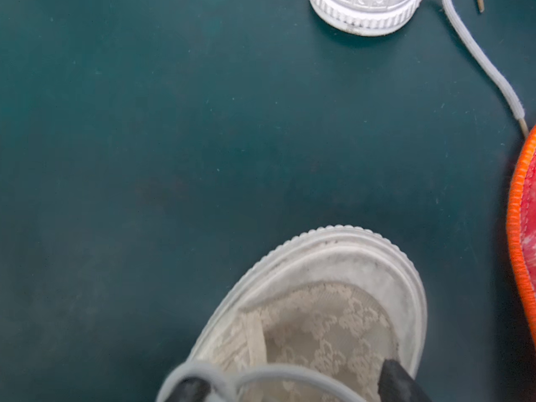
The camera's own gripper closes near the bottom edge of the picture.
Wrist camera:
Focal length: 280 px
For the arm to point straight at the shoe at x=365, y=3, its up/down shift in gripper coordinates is 0.123 m up.
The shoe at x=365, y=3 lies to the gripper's right.
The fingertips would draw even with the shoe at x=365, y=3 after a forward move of 0.155 m.
